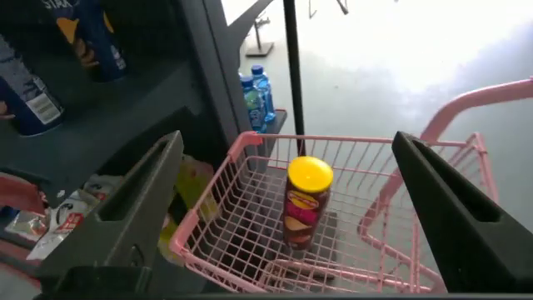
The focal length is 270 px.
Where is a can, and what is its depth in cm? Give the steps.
Pixel: (80, 16)
Edge pixels: (72, 44), (108, 21)
Size in pixels = √((108 - 72)² + (44 - 21)²) = 43 px
Actual size ≈ 6.8 cm
Distance = focal length · actual size / size in pixels = 270 · 6.8 / 43 = 42.7 cm
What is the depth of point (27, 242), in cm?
62.2
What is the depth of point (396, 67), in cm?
195.5
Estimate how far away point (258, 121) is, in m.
0.76
